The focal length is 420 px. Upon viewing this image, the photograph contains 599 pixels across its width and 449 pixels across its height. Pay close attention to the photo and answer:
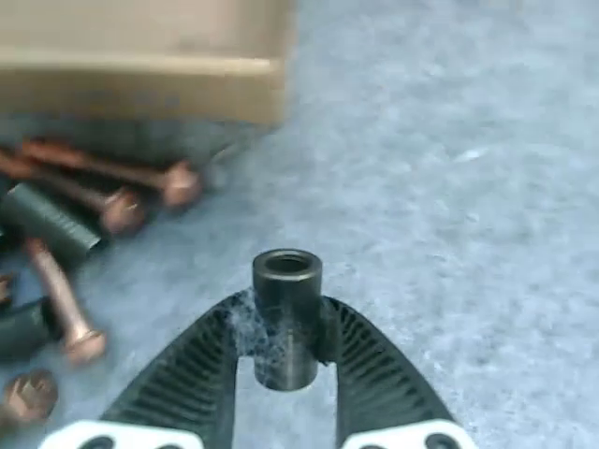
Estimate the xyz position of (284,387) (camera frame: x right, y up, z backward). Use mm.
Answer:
(-7, -42, -110)

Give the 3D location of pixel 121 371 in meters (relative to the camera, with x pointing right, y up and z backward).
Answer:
(-0.077, -0.060, -0.174)

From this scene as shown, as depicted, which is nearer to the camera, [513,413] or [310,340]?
[310,340]

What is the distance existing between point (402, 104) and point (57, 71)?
12.8cm

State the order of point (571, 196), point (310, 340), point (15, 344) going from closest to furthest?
point (310, 340)
point (15, 344)
point (571, 196)

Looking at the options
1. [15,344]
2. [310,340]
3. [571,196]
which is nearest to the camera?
[310,340]

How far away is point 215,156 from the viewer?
178 millimetres

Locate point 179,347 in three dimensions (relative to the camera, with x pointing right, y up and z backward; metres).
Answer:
(-0.030, -0.028, -0.097)

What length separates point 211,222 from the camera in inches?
6.96

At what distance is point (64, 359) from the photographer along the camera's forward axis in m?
0.17

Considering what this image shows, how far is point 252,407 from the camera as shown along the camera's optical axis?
17.4 centimetres

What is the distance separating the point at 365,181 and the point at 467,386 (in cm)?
9.6

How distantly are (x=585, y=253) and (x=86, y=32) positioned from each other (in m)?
0.23

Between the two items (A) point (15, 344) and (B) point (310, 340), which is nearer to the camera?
(B) point (310, 340)

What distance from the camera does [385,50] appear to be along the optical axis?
181 mm

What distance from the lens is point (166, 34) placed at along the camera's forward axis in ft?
0.58

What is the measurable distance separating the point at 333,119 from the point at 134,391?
13.1 cm

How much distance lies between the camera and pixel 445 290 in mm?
178

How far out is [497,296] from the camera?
17.8 cm

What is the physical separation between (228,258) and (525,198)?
0.13m

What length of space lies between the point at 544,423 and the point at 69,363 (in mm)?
198

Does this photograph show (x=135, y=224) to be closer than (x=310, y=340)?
No

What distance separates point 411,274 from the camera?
17.8 centimetres
